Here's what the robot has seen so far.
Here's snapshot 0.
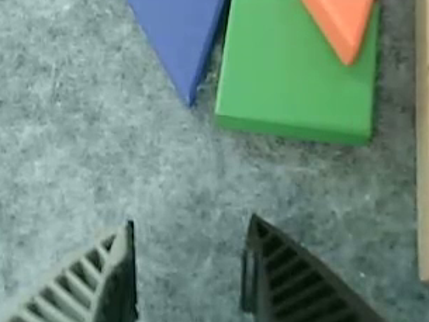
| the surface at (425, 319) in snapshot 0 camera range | 139 mm |
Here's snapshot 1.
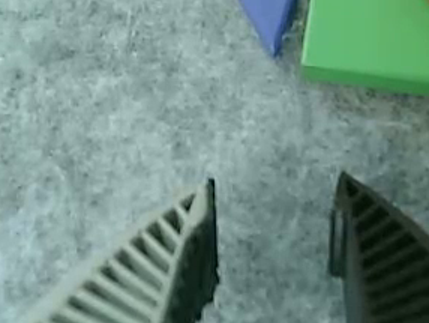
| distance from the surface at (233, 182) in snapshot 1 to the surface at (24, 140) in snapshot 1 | 47 mm |
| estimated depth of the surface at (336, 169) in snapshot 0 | 145 mm |
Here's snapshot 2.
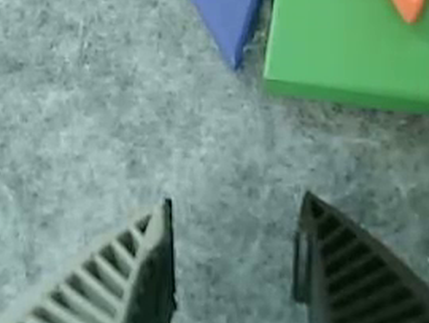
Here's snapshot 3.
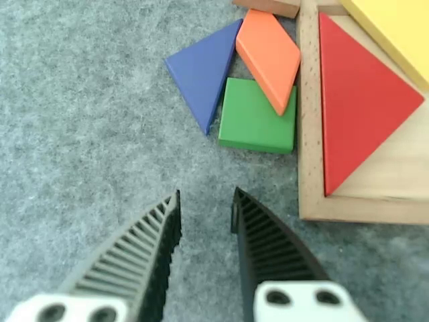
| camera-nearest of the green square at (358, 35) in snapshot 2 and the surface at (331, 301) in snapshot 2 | the surface at (331, 301) in snapshot 2 |
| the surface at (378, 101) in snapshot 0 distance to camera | 149 mm |
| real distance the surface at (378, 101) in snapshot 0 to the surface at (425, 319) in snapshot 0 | 49 mm |
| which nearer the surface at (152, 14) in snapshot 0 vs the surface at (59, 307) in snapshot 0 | the surface at (59, 307) in snapshot 0 |
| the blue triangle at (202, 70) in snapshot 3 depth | 150 mm |
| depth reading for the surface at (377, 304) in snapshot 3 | 130 mm |
